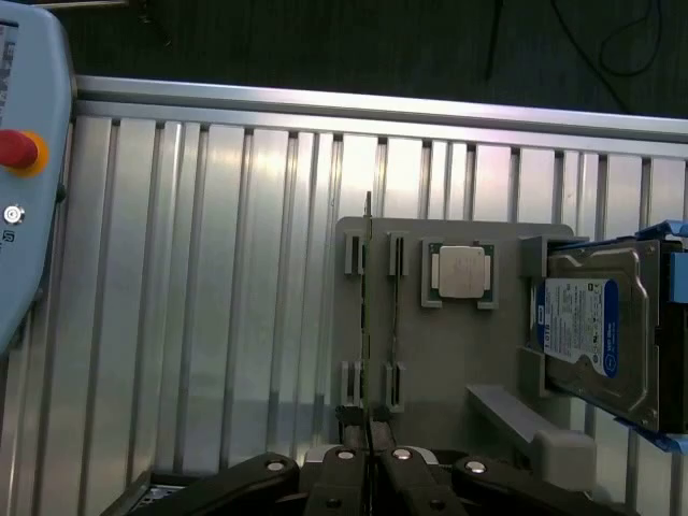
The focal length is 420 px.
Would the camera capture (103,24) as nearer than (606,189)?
No

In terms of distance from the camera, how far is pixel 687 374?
21.7cm

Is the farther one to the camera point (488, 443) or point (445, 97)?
point (445, 97)

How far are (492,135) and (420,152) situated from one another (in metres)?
0.067

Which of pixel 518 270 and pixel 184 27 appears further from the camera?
pixel 184 27

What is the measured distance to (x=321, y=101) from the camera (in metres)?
0.377

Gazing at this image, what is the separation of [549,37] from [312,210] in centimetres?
125.9

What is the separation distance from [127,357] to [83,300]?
63 mm

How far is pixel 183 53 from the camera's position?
122.0 cm

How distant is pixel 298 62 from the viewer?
122.4 cm

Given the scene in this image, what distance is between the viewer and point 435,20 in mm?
1241

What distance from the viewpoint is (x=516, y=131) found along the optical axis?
0.382m

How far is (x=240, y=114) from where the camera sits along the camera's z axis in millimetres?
376

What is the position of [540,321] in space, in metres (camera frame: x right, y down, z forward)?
(0.159, 0.048, 0.339)

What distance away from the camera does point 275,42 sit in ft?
4.023

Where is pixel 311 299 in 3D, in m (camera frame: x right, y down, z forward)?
(-0.028, 0.032, 0.372)

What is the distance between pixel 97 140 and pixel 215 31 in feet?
3.391

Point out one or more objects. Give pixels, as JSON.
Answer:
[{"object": "ram", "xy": [370, 301]}]
